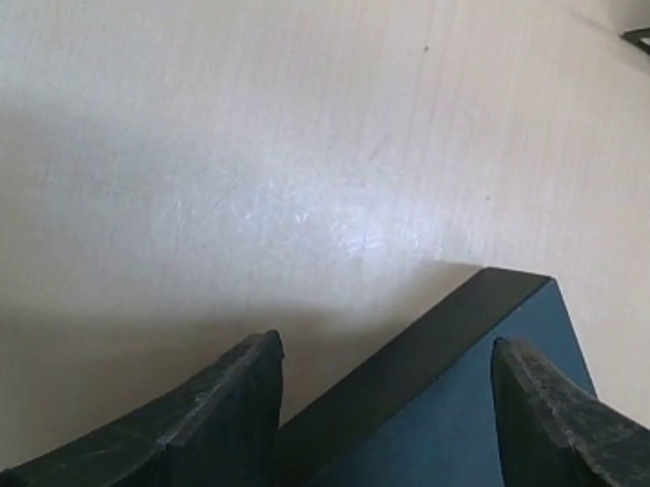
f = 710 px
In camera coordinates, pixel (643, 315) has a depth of 0.221 m.
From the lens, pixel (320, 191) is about 0.161 m away.
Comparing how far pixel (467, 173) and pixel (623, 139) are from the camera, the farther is pixel (623, 139).
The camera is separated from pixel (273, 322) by 0.158 m.
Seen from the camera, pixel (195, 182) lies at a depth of 0.147 m.
